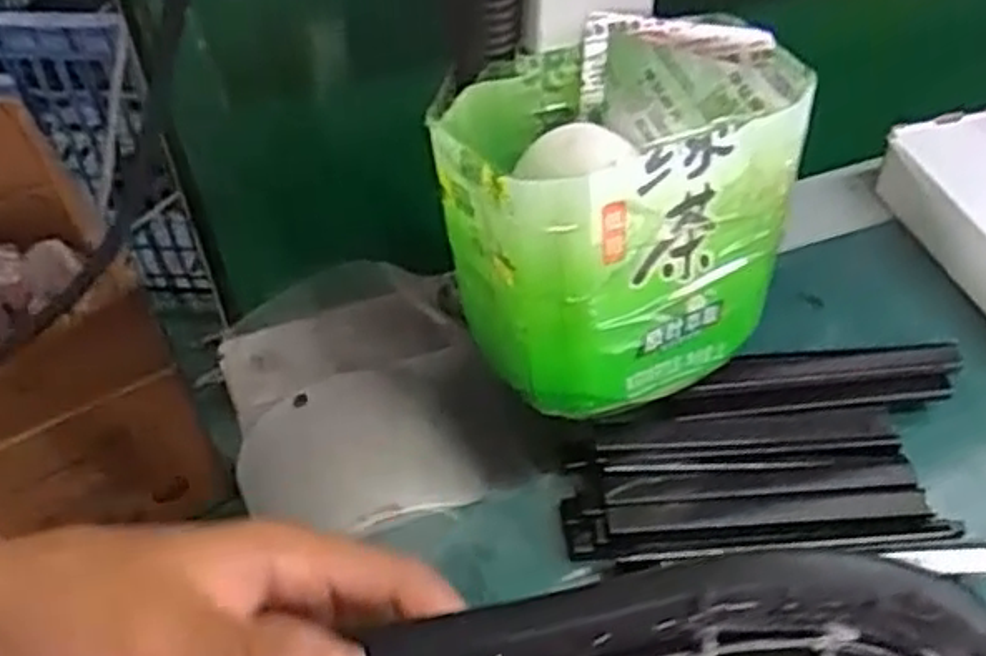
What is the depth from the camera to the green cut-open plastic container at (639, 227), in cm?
31.3
